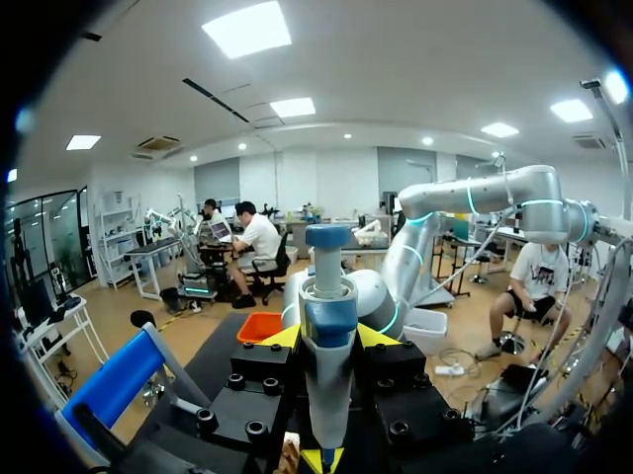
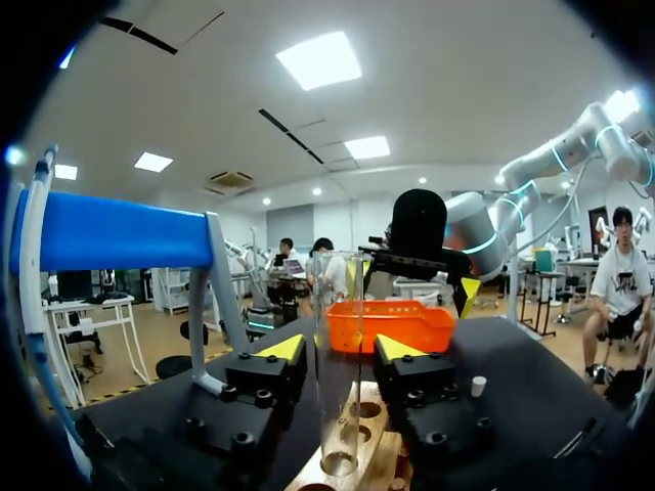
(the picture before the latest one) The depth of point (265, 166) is 503 cm.
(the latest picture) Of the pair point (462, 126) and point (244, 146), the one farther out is point (244, 146).
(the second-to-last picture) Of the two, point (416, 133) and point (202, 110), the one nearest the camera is point (202, 110).
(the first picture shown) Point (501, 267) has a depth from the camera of 296 cm.
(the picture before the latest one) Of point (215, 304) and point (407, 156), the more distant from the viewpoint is point (407, 156).
